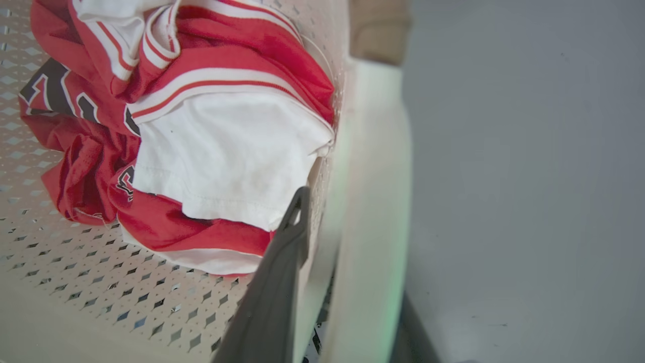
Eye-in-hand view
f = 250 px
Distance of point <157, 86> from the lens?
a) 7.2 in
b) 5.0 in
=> a
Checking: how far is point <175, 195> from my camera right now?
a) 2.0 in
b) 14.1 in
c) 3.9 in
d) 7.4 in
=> d
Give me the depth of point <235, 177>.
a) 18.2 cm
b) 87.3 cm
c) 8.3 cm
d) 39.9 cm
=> a
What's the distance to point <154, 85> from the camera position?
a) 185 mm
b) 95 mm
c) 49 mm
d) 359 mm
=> a
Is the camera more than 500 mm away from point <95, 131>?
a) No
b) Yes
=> a
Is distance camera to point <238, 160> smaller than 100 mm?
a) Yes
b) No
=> b
